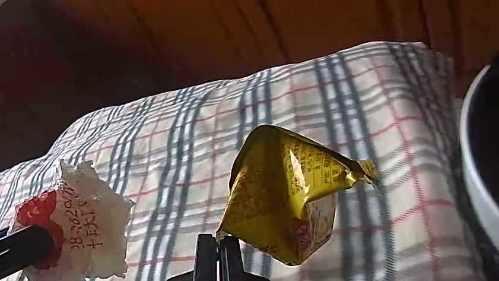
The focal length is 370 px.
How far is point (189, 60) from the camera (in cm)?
109.6
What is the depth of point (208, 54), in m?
1.033
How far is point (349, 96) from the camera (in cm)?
27.2
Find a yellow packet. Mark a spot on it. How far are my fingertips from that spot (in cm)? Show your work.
Where the fingertips would meet: at (214, 248), depth ~ 12.9 cm
Yellow packet: at (281, 193), depth ~ 13.6 cm
Ahead = object depth - fingertip depth = 13.6 - 12.9 = 0.7 cm
Right of the fingertips ~ 2.5 cm
Down from the fingertips ~ -1.9 cm
Straight-line distance = sqrt(ahead**2 + right**2 + down**2) = sqrt(0.7**2 + 2.5**2 + (-1.9)**2) = 3.2 cm
